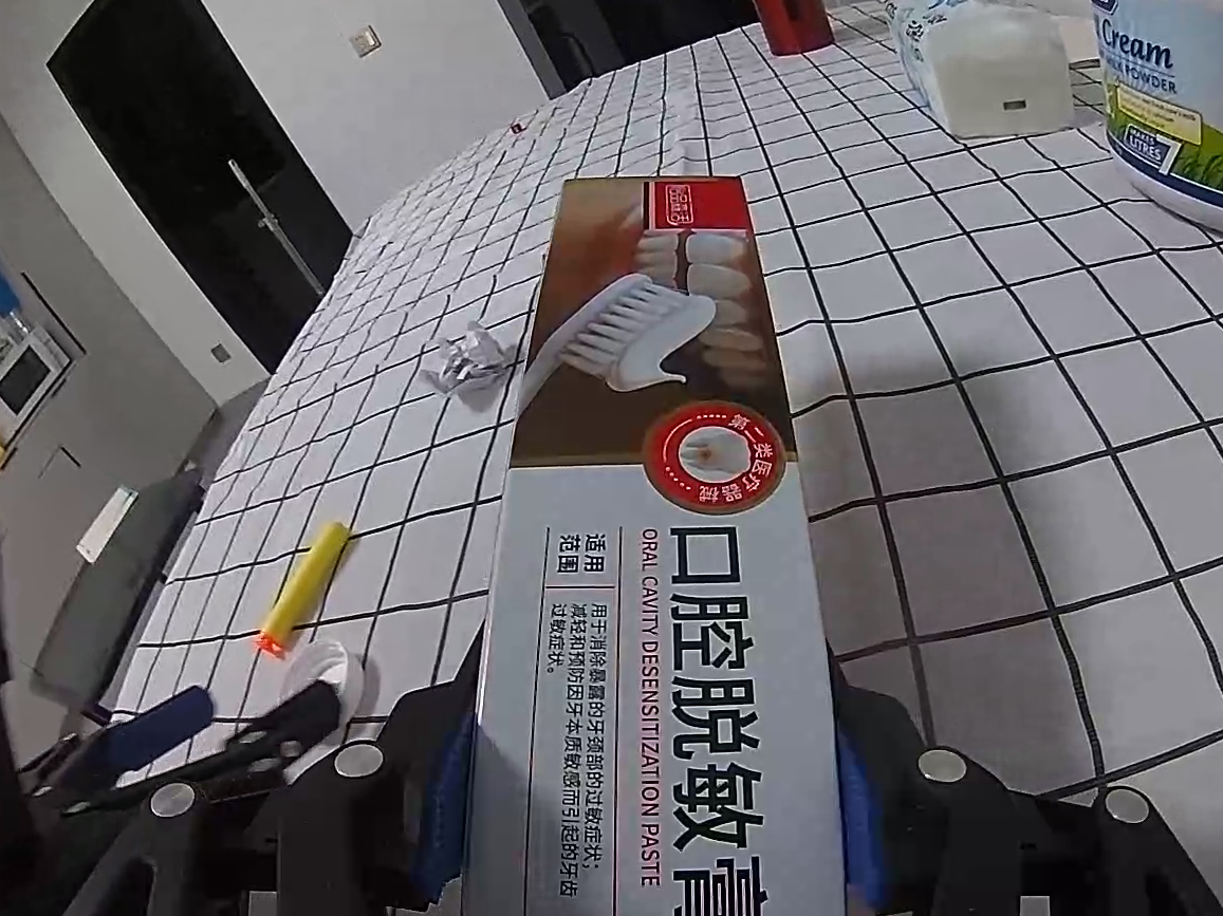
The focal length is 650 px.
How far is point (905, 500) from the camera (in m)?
0.18
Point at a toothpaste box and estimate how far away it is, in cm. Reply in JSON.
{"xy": [647, 646], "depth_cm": 9.7}
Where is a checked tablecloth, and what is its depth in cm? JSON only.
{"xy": [1123, 508], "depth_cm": 15.0}
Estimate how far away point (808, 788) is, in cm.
8.3
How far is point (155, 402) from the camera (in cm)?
236.2
